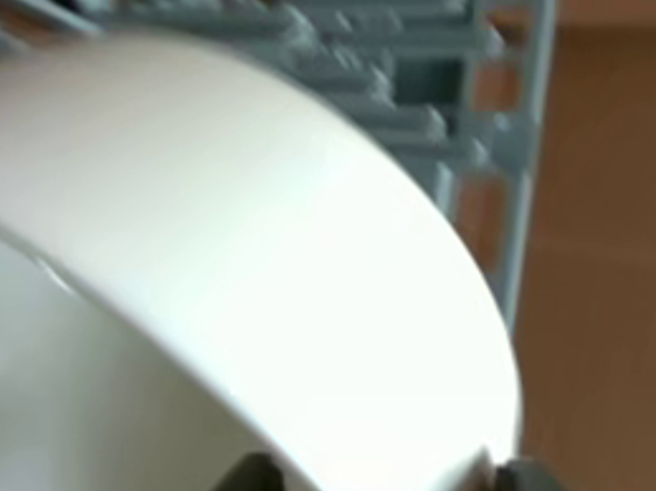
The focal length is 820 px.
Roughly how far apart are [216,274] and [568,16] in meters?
0.604

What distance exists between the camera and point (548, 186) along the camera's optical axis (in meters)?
0.643

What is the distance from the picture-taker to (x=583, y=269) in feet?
2.036

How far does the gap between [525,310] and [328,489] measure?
1.900ft

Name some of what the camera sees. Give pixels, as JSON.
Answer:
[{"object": "white bowl", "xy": [89, 304]}]

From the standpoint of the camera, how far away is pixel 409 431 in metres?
0.089

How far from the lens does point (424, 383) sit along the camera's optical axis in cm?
9.3

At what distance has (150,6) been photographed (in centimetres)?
25.9

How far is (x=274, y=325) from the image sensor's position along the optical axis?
0.270ft

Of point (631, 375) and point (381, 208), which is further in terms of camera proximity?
point (631, 375)

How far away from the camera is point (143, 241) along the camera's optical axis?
0.078 meters

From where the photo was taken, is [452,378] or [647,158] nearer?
[452,378]

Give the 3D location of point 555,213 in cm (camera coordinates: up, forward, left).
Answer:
(2.5, 63.6, -18.0)

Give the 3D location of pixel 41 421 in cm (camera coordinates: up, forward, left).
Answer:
(-2.9, 14.3, 4.8)

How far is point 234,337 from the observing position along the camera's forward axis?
0.079 metres

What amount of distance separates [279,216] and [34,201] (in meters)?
0.025

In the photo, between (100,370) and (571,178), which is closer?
(100,370)

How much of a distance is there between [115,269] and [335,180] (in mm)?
32
